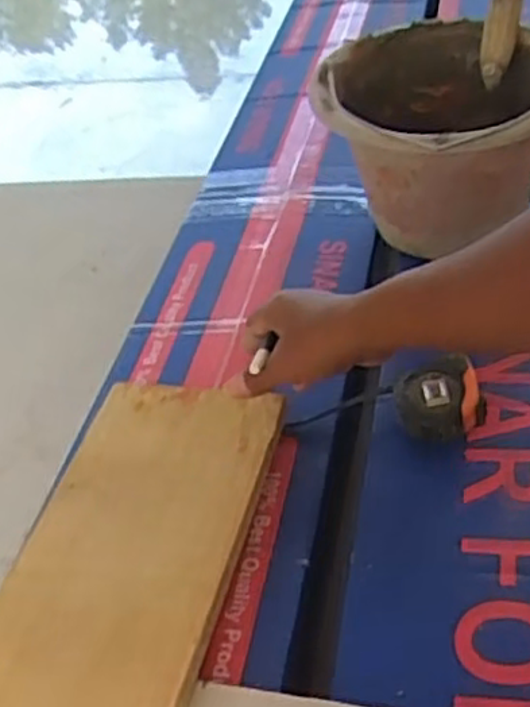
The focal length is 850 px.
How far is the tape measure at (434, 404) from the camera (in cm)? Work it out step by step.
Endpoints: (398, 414), (480, 388)
Physical size: about 6.9 cm
Size in pixels = sqrt((480 - 398)^2 + (414 - 388)^2) = 86 px
Depth = focal length * physical size / size in pixels = 850 * 6.9 / 86 = 68.2 cm
